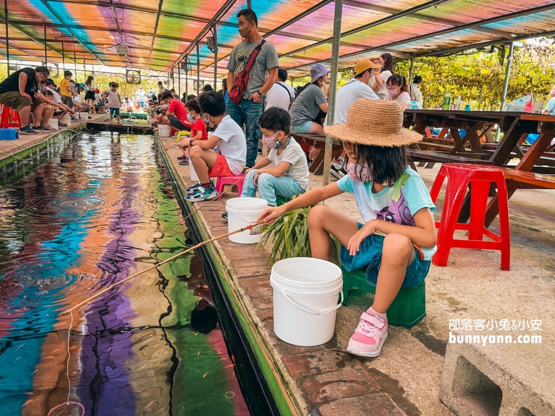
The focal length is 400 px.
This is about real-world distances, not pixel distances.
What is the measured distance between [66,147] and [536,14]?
10250mm

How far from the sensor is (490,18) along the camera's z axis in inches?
261

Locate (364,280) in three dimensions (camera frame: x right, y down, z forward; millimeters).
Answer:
(444, 371, 2020)

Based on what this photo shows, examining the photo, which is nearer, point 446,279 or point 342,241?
point 342,241

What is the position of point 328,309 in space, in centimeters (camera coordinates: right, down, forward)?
(22, 44, 173)

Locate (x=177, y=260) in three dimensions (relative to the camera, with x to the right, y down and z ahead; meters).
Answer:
(-0.84, 0.45, 3.34)

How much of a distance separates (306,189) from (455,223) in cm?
143

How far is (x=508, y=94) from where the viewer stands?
14914mm

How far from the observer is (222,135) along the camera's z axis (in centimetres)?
443

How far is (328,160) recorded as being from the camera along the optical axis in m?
3.95

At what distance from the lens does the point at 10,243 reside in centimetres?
341

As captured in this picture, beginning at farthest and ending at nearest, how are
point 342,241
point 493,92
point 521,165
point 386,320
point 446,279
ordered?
point 493,92 → point 521,165 → point 446,279 → point 342,241 → point 386,320

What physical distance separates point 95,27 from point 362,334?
13195 mm

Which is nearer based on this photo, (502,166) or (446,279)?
(446,279)

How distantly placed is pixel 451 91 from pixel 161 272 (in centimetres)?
1515

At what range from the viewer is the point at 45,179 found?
616 centimetres

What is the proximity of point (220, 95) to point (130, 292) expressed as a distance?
8.89 ft

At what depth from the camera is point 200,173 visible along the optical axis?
4531 millimetres

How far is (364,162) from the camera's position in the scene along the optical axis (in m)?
1.87

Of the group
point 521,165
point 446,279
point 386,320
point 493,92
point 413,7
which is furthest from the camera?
point 493,92

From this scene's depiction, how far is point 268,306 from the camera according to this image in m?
2.09

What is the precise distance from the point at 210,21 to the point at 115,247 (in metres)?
7.43

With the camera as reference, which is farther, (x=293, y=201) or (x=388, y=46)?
(x=388, y=46)
